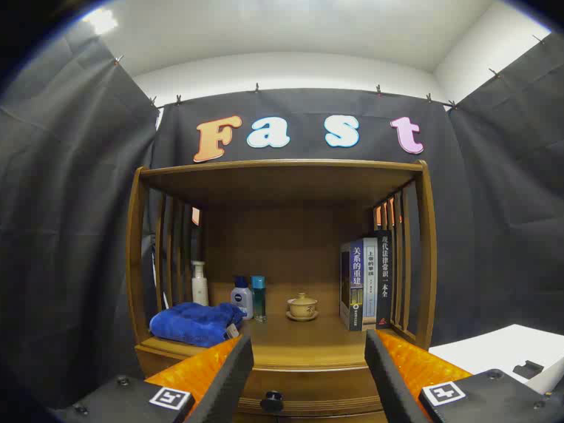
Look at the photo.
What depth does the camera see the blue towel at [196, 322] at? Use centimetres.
42.1 cm
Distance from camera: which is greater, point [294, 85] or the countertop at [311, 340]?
Point [294, 85]
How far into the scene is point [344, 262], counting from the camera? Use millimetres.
610 mm
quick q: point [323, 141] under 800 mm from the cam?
No
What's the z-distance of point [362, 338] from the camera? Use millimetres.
436 mm
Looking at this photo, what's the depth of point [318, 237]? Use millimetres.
736 mm
